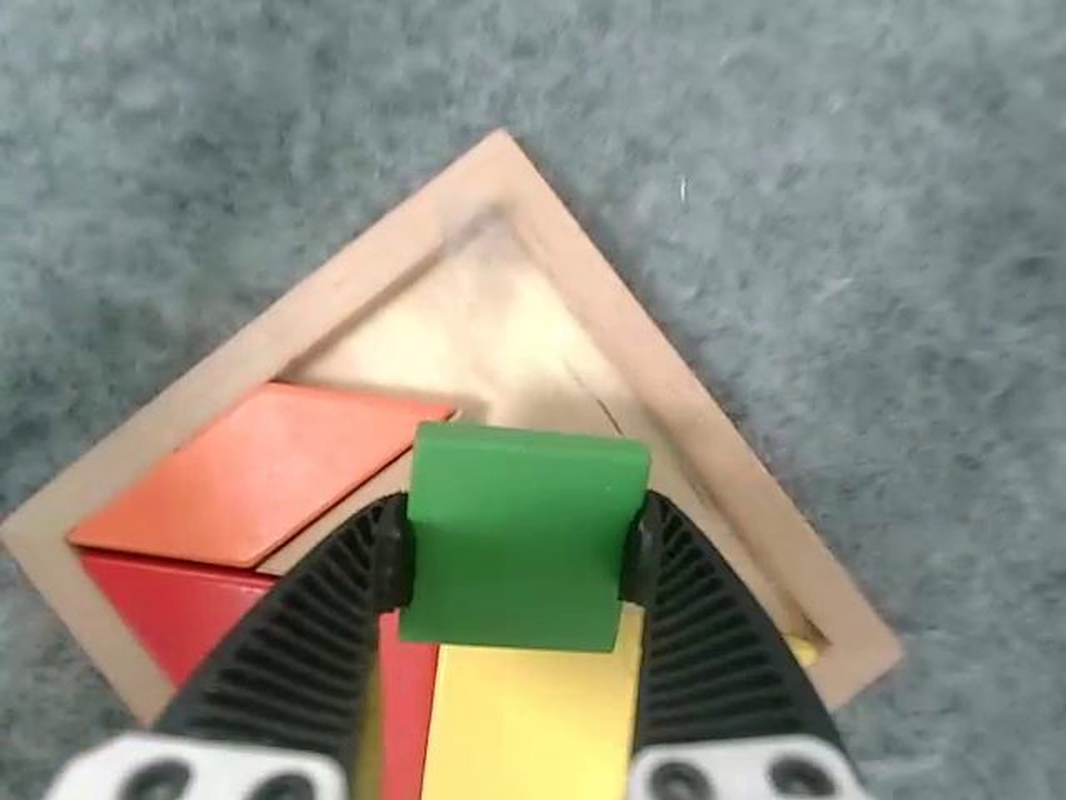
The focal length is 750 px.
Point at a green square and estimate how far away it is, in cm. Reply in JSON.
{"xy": [527, 534], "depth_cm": 11.8}
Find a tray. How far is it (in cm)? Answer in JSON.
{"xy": [667, 400], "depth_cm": 15.7}
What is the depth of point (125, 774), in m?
0.072
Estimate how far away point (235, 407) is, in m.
0.153
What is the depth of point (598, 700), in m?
0.149
